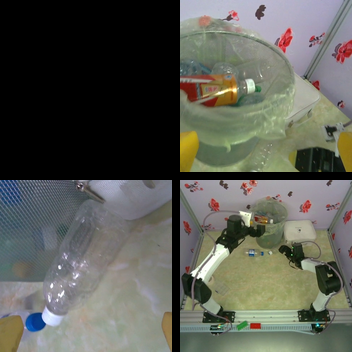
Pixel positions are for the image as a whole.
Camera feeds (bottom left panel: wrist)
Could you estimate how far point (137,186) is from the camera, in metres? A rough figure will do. Roughly 0.12 metres from the viewpoint.
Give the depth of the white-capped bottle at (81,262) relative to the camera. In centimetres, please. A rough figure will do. 14 centimetres or so.
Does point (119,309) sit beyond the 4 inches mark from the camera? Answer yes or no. yes
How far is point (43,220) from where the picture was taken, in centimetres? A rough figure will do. Point (43,220) sits about 16 centimetres away.
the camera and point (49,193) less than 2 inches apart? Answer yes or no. no
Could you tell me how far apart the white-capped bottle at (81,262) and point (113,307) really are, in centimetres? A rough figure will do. It comes to 7 centimetres.
